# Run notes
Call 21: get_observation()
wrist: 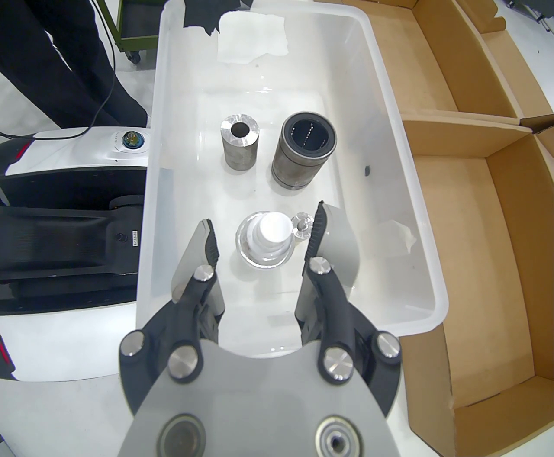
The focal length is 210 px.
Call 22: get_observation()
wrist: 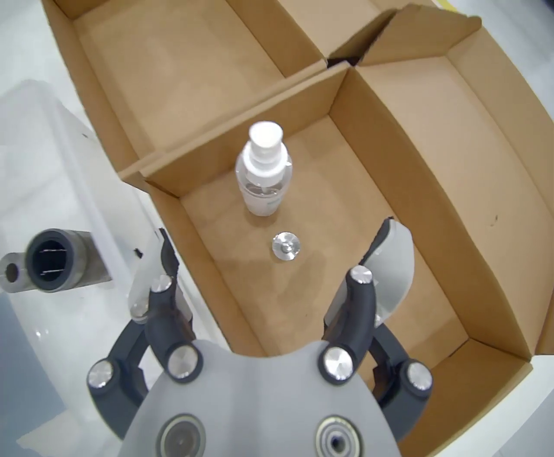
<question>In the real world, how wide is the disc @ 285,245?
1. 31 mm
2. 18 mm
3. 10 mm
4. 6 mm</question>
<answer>1.</answer>
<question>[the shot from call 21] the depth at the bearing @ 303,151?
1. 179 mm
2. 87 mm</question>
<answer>1.</answer>
